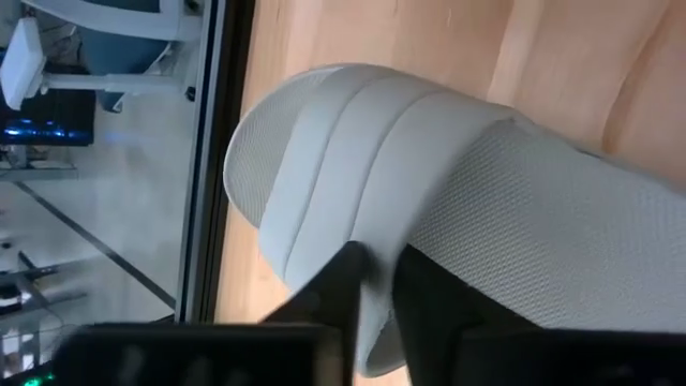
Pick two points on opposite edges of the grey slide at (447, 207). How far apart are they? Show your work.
Real size: about 13.4 cm
Opposite edges: (260, 234), (650, 178)
Size in the image = sqrt((650 - 260)^2 + (234 - 178)^2) = 394 px
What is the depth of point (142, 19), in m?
0.932
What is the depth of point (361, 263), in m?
0.092
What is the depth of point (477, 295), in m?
0.070
